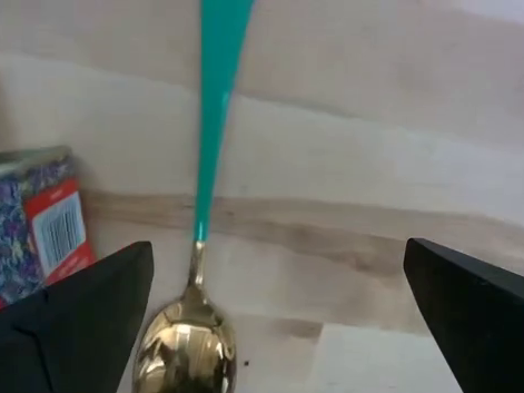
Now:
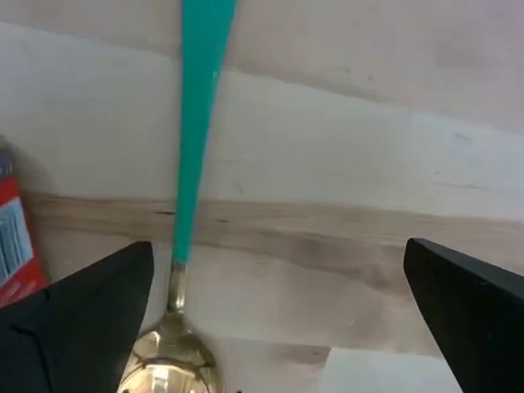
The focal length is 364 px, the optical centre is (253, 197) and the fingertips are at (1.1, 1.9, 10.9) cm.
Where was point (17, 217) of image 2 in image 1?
[76, 207]
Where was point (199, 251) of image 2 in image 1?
[213, 237]
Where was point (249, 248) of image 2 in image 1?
[253, 236]
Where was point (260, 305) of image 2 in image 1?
[264, 285]
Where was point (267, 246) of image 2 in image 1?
[267, 234]
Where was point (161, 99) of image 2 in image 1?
[185, 118]
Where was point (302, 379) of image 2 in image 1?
[299, 351]
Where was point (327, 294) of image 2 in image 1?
[318, 275]
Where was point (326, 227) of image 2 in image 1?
[315, 219]
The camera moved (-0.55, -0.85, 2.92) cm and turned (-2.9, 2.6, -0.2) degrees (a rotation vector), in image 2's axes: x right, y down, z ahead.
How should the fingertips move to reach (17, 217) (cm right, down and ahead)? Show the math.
Same point in image 1: (76, 207)
Lens distortion: small
Corrected for the turn = (76, 207) rotated by (2.9, -2.6, 0.2) degrees = (55, 188)
Disparity in x = 55 - 17 = 38 px
Pixels from centre = 55 - 253 = -198 px
Depth = (focal length * move right - pixels from centre * move ahead) / disparity = (364 * (-0.55) - (-198) * 2.92) / 38 = (-200.2 - (-578.16)) / 38 = 377.96 / 38 = 9.9 cm
Right of the camera: about -6.6 cm
Down from the camera: about 0.6 cm
Offset = (right, down, depth) - fingertips = (-6.6, 0.6, 9.9) - (1.1, 1.9, 10.9) = (-7.7, -1.3, -1.0) cm
Is that point where the fingertips would close? no
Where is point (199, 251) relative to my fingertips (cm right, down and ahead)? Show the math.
Same point in image 1: (213, 237)
Lens distortion: small
Corrected for the turn = (213, 237) rotated by (2.9, -2.6, 0.2) degrees = (196, 218)
Disparity in y = 218 - 251 = -33 px
Pixels from centre = 218 - 197 = 21 px
Depth = (focal length * move down - pixels from centre * move ahead) / disparity = (364 * (-0.85) - 21 * 2.92) / (-33) = (-309.4 - 61.32) / (-33) = -370.72 / (-33) = 11.2 cm
Right of the camera = (x - centre x) * depth / focal length = (199 - 253) * 11.2 / 364 = -1.7 cm
Down from the camera = (y - centre y) * depth / focal length = (251 - 197) * 11.2 / 364 = 1.7 cm
Offset = (right, down, depth) - fingertips = (-1.7, 1.7, 11.2) - (1.1, 1.9, 10.9) = (-2.8, -0.2, 0.3) cm
Is that point where the fingertips would close? maybe
